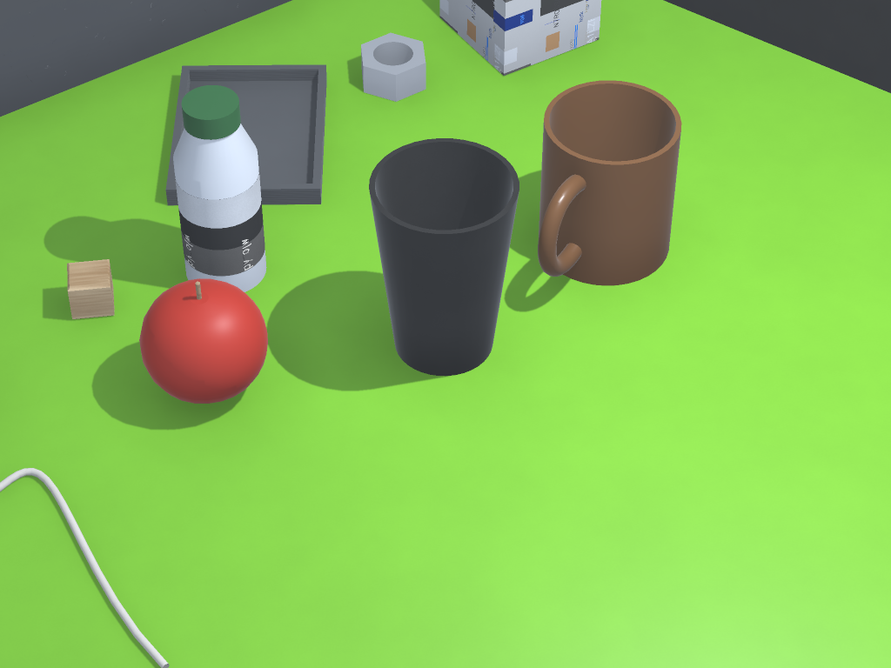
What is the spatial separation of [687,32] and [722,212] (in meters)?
0.179

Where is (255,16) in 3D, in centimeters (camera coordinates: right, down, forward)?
(-12.3, -20.6, 132.7)

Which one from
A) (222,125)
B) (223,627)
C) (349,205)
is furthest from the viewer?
(349,205)

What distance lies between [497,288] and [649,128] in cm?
15.1

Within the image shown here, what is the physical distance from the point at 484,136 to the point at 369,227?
0.107 meters

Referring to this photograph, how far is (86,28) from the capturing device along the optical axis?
1.251 meters

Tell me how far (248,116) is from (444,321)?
25.7cm

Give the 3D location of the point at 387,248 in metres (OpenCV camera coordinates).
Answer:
(-0.029, -0.043, 1.033)

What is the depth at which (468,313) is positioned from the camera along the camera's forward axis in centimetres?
105.4

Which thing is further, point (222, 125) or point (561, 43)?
point (561, 43)

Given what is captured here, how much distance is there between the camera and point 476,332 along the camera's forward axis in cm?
106.9

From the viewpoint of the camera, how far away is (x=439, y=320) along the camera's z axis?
105.4 centimetres

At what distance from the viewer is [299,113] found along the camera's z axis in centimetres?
124.8

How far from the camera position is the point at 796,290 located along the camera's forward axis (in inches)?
44.77

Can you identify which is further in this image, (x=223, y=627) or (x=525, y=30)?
(x=525, y=30)

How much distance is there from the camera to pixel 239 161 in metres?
1.079

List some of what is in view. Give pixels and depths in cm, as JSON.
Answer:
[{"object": "nut", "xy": [393, 67], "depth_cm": 125.3}, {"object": "mug", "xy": [607, 199], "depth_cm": 109.7}]

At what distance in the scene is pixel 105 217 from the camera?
1.182 meters
